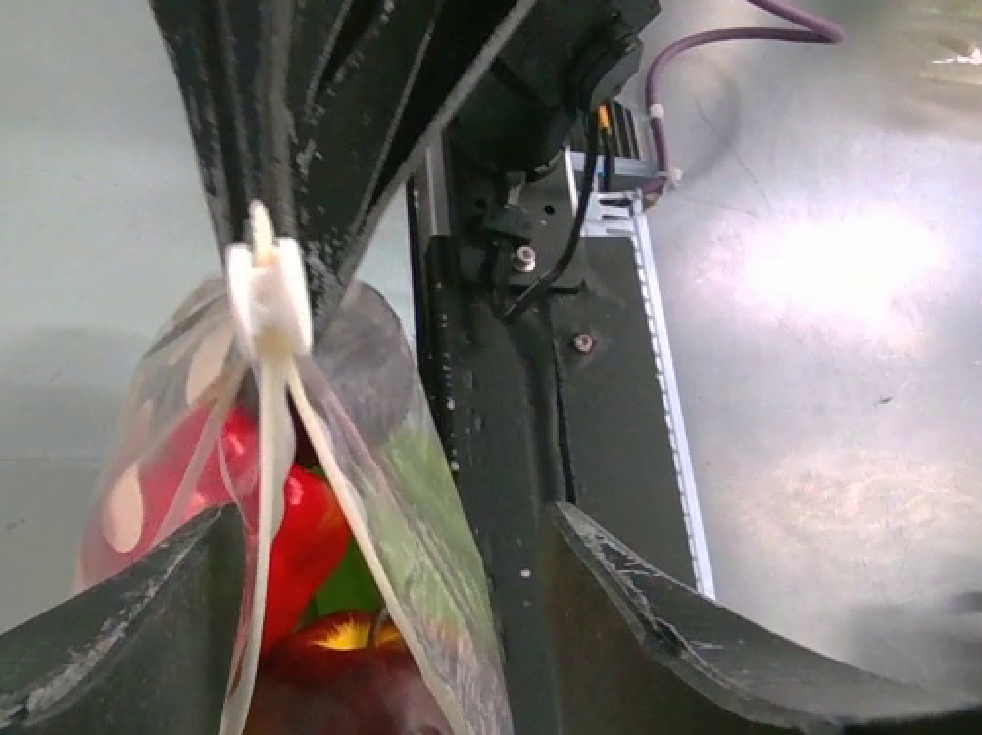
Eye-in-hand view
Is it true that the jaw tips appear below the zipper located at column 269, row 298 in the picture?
yep

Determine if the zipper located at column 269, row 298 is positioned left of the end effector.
yep

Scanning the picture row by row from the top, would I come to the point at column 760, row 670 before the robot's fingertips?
nope

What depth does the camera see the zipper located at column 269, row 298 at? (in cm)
11.5

